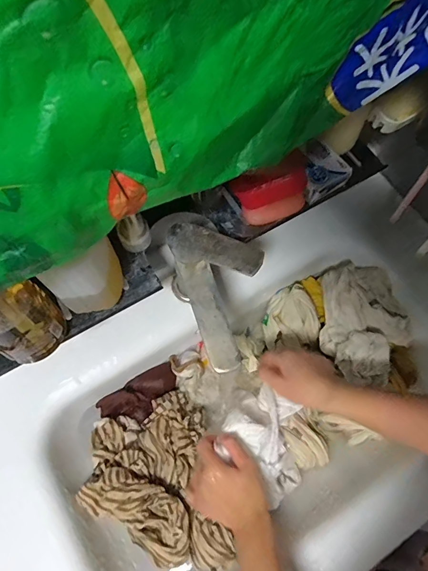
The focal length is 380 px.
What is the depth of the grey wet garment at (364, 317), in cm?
59.9
